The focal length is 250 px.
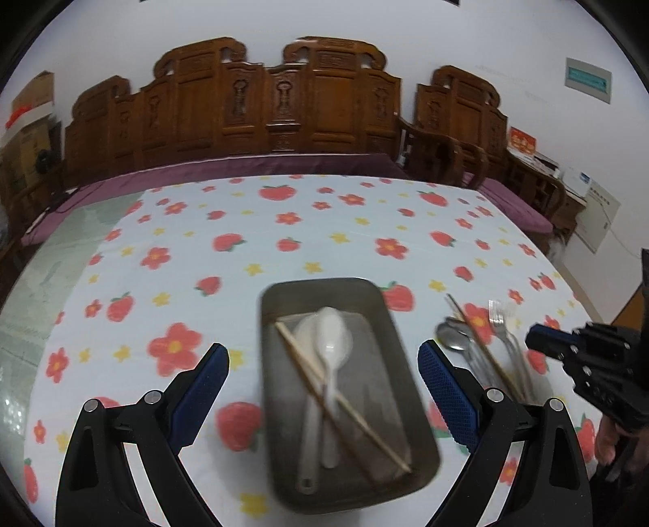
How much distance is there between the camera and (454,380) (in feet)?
0.262

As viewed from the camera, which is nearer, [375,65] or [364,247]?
[364,247]

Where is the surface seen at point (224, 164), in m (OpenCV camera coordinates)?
(-0.439, -0.488, 0.955)

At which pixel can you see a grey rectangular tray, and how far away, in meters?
(276, 405), 0.204 meters

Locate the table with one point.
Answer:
(365, 227)

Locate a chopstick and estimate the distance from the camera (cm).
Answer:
[341,401], 20.3 cm

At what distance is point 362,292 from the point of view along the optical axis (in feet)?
0.861

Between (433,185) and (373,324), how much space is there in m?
0.562

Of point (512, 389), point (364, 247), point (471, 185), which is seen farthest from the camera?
point (471, 185)

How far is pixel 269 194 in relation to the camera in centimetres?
51.0

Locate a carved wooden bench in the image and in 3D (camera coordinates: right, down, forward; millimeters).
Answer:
[268, 106], at (-271, -824, 985)

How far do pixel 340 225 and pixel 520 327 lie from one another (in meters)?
0.349

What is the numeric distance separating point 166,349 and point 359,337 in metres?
0.220

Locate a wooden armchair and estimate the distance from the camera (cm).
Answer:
[458,134], 113.3 cm

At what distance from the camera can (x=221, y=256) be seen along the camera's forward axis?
0.352m

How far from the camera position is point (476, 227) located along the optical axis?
1.608ft

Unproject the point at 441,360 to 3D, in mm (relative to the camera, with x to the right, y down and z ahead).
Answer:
(50, 36, 94)

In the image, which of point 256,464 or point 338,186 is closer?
point 256,464

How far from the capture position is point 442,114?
3.520ft

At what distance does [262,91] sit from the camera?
0.943 m

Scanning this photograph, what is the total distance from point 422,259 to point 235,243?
30.1 centimetres

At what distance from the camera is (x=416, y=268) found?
0.363 meters
